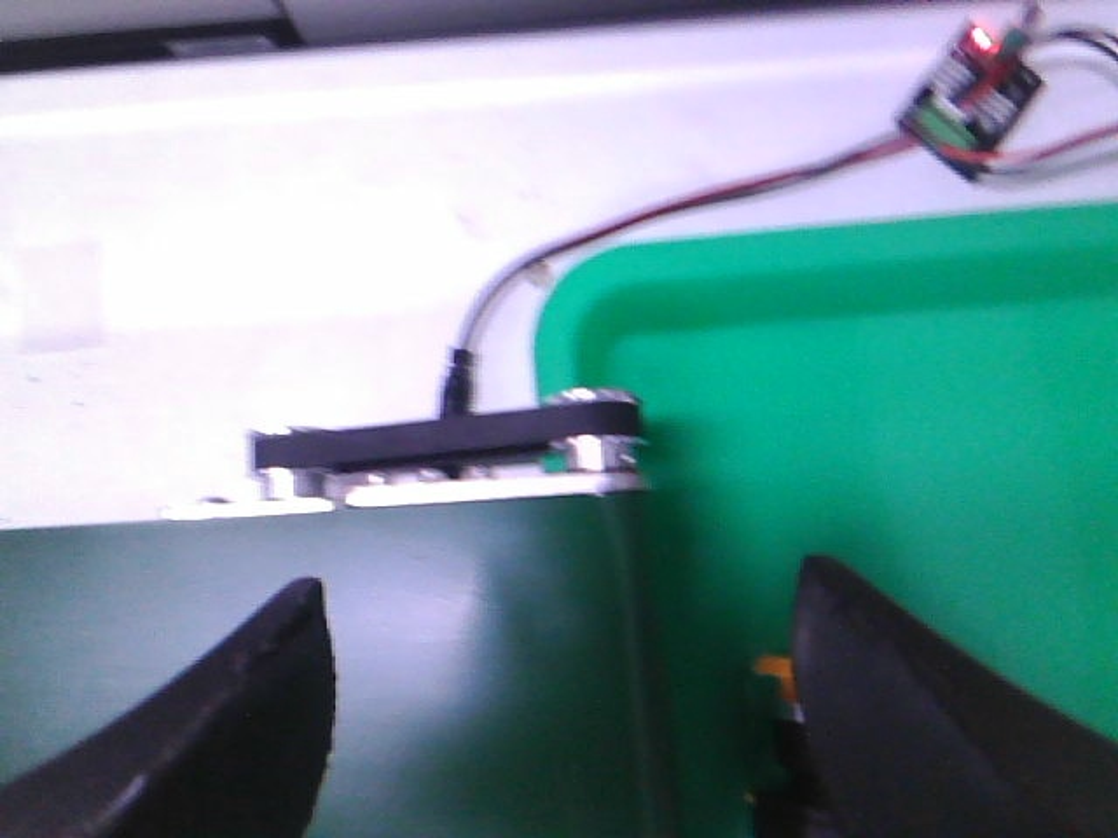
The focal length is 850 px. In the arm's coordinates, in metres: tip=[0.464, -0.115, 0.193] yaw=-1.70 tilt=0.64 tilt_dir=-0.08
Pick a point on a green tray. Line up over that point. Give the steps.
Green tray: pixel (883, 397)
Where the gripper would land: (585, 638)
Error right in the picture ≈ 0.099 m
Error up in the picture ≈ 0.073 m
Picture right, in the arm's axes = (cos(yaw), sin(yaw)) = (cos(-1.70), sin(-1.70)) = (-0.129, -0.992)
Picture up, in the arm's axes = (-sin(yaw), cos(yaw)) = (0.992, -0.129)
Move = error right × picture right + error up × picture up = 0.099 × (-0.129, -0.992) + 0.073 × (0.992, -0.129) = (0.060, -0.108) m
Target = tip + move = (0.464, -0.115) + (0.060, -0.108) = (0.524, -0.223) m
Length of the move = √(0.060² + (-0.108)²) = 0.124 m
Lined up before the move (within 0.02 m)? 0.124 ≥ 0.02, so no
